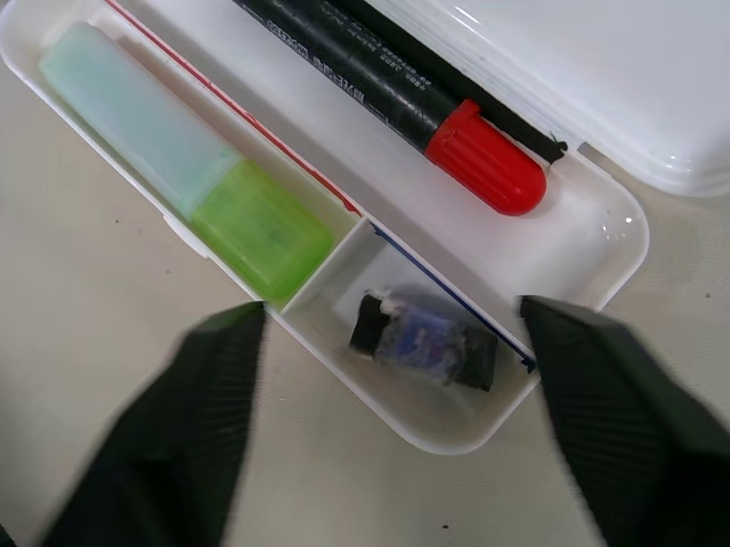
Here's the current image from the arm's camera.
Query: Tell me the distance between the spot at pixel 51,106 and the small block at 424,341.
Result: 15.1 centimeters
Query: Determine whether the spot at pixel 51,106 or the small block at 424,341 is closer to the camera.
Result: The small block at 424,341
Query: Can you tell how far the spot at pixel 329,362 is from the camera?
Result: 13.3 centimeters
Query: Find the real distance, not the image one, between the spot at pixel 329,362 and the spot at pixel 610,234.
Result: 9.1 centimeters
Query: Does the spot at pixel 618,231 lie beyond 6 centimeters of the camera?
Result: Yes
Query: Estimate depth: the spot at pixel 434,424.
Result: 13.0 centimeters
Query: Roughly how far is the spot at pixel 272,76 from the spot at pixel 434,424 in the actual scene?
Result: 12.5 centimeters
